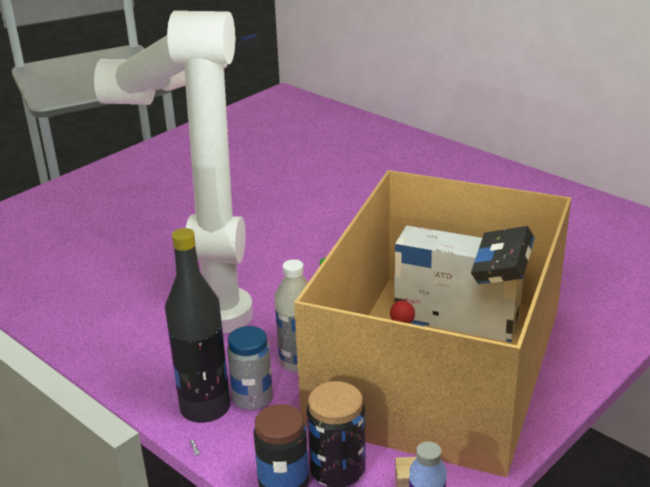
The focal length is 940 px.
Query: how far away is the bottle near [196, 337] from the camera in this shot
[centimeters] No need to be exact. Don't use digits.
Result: One hundred thirty centimetres.
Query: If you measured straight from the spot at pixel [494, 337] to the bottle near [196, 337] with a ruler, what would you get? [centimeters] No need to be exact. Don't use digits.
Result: Fifty centimetres.
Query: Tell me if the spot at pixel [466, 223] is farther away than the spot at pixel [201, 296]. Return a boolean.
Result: True
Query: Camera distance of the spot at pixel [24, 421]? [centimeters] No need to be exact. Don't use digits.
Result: Seventy-four centimetres.
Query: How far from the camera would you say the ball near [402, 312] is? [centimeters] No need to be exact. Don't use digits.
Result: One hundred forty-six centimetres.
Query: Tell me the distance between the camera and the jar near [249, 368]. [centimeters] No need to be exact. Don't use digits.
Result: One hundred thirty-five centimetres.
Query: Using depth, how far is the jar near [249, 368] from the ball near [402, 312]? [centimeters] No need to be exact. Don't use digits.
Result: Twenty-six centimetres.
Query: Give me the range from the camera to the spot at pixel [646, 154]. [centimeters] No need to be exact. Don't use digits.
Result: One hundred eighty-three centimetres.
